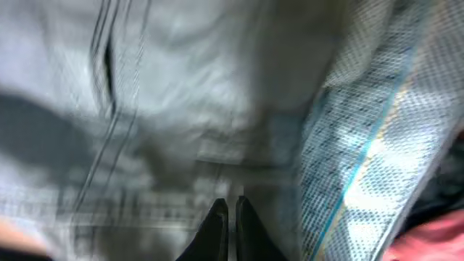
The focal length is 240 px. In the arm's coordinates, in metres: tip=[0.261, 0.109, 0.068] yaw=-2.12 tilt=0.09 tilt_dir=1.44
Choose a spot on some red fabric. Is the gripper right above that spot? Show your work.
Red fabric: pixel (432, 242)
Where the gripper would land: (239, 129)
Offset right in the image ≈ 0.136 m
Offset up in the image ≈ -0.069 m
Image right, in the arm's axes = (cos(yaw), sin(yaw)) = (cos(-2.12), sin(-2.12)) = (-0.522, -0.853)
Image up, in the arm's axes = (-sin(yaw), cos(yaw)) = (0.853, -0.522)
Move = offset right * image right + offset up * image up = 0.136 * (-0.522, -0.853) + (-0.069) * (0.853, -0.522) = (-0.130, -0.080) m
New position = tip + move = (0.261, 0.109) + (-0.130, -0.080) = (0.131, 0.029) m
Distance to move = sqrt((-0.130)^2 + (-0.080)^2) = 0.153 m
Lined up (within 0.02 m)? 0.153 >= 0.02, so no
